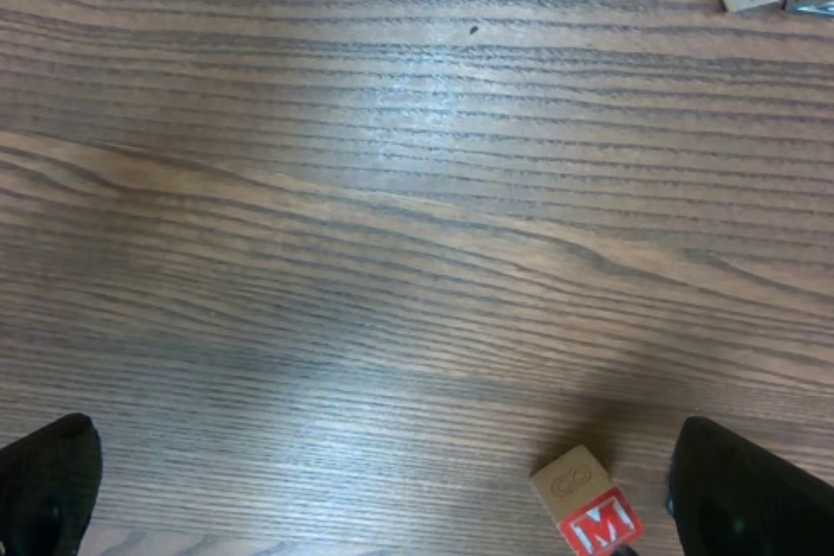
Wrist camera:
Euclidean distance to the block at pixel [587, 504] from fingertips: 17.5 cm
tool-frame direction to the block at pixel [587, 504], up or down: down
